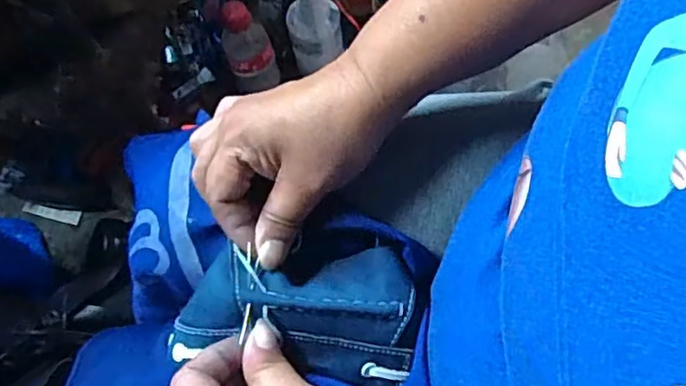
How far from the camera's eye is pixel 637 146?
0.548ft

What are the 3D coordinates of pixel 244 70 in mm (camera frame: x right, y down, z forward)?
(-124, -154, 773)

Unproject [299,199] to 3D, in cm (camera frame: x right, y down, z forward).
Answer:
(-2.3, 0.3, 32.2)

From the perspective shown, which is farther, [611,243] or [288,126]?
[288,126]

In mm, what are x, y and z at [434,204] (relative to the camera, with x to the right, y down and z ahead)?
(53, 6, 353)

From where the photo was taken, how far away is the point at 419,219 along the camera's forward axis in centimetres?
35.2

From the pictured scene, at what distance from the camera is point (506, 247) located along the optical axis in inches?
9.76

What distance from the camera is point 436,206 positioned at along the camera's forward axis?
35.3cm

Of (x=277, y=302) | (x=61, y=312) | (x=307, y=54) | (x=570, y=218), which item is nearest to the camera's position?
(x=570, y=218)

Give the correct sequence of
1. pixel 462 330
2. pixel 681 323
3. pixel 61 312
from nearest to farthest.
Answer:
pixel 681 323 → pixel 462 330 → pixel 61 312

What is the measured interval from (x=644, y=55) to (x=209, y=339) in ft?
0.821

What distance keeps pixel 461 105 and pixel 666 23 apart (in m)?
0.219

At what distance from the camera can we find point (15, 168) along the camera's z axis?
0.775 m

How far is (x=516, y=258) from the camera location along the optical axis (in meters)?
0.237

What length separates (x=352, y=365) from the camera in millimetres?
334

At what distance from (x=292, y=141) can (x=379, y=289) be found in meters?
0.093

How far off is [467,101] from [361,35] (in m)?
0.097

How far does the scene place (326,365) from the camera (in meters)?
0.334

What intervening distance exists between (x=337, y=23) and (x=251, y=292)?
0.521 meters

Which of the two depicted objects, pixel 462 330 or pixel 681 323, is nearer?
pixel 681 323

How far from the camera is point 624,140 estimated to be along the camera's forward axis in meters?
0.172

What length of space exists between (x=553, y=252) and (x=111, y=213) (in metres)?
0.729
